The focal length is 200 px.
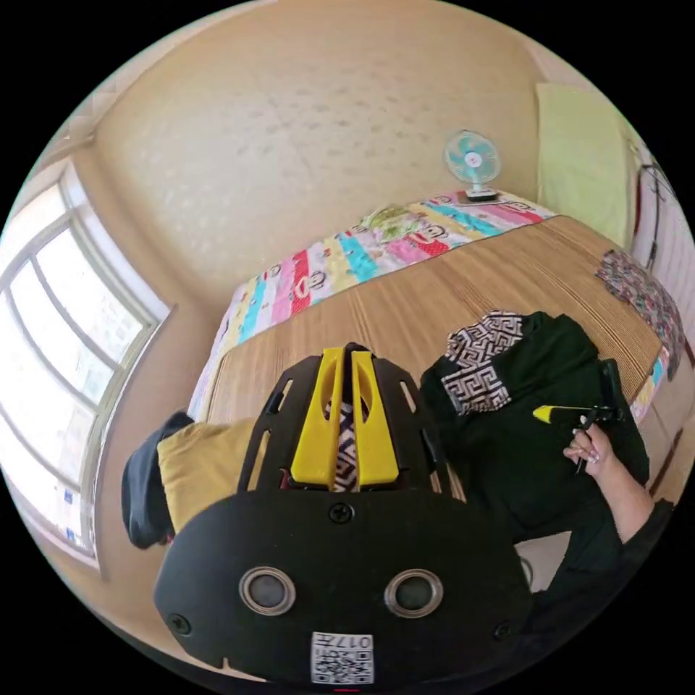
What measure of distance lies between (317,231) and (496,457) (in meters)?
1.740

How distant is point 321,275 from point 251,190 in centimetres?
96.9

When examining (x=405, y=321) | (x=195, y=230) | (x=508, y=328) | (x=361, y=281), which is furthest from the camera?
(x=195, y=230)

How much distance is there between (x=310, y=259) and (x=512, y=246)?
1.213 metres

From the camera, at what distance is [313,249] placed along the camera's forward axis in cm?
145.5

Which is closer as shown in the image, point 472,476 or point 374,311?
point 472,476

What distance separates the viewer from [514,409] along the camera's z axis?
341 millimetres

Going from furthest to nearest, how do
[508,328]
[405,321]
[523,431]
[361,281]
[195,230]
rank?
[195,230]
[361,281]
[405,321]
[508,328]
[523,431]

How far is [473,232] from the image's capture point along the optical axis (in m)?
0.814

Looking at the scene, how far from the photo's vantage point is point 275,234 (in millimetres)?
1424

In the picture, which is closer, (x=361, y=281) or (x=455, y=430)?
(x=455, y=430)

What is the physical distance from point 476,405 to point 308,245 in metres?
1.650

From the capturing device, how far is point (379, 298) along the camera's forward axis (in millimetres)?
760

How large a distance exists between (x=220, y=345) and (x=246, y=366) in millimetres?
462

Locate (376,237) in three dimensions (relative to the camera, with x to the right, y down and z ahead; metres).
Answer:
(0.169, -0.736, 1.162)

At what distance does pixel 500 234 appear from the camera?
72.0 cm

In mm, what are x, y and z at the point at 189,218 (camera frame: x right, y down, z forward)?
(-1335, -1127, 1151)

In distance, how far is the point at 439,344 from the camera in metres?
0.533

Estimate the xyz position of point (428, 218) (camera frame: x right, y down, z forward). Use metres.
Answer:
(0.511, -0.883, 1.095)

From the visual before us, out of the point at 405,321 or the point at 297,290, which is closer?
the point at 405,321

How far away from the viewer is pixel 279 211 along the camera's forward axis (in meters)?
1.293

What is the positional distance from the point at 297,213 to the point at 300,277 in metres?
0.629

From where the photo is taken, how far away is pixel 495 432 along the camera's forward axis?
1.108 feet
